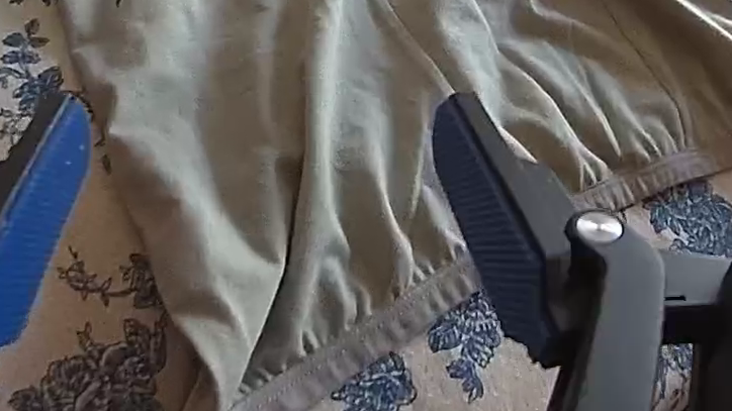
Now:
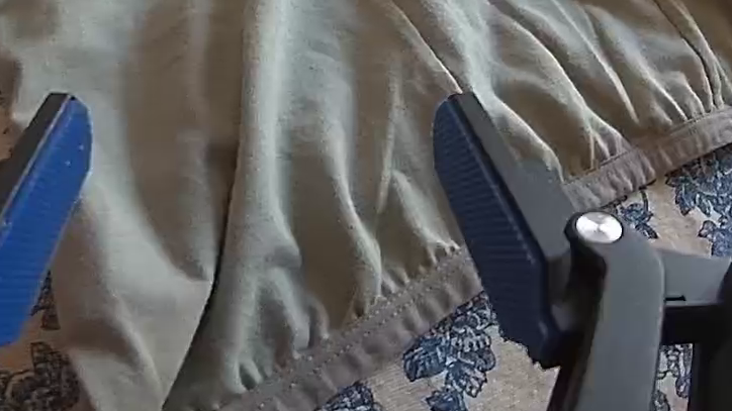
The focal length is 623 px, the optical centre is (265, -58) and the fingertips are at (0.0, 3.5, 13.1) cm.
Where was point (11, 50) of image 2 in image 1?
[104, 76]
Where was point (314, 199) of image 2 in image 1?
[360, 204]
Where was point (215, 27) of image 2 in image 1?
[277, 64]
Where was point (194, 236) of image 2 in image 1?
[270, 229]
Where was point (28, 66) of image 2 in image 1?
[122, 89]
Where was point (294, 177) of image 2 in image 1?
[343, 186]
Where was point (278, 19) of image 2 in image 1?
[331, 60]
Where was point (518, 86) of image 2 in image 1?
[522, 122]
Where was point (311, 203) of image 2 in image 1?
[357, 207]
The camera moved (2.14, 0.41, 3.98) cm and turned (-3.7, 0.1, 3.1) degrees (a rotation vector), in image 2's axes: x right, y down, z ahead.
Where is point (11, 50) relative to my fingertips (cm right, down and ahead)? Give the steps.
Match in image 1: (104, 76)
Lens distortion: too large to triangulate
Depth ≈ 17.5 cm
Right of the camera ≈ -7.7 cm
Down from the camera ≈ 3.3 cm
From the fingertips = (right, down, depth) - fingertips = (-7.7, 3.3, 17.5) - (0.0, 3.5, 13.1) = (-7.7, -0.2, 4.4) cm
Between the fingers? no
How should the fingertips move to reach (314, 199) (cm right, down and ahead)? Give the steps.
Match in image 1: (360, 204)
Lens distortion: too large to triangulate
Depth ≈ 14.6 cm
Right of the camera ≈ 1.2 cm
Down from the camera ≈ 6.4 cm
From the fingertips = (right, down, depth) - fingertips = (1.2, 6.4, 14.6) - (0.0, 3.5, 13.1) = (1.2, 2.9, 1.5) cm
Between the fingers? no
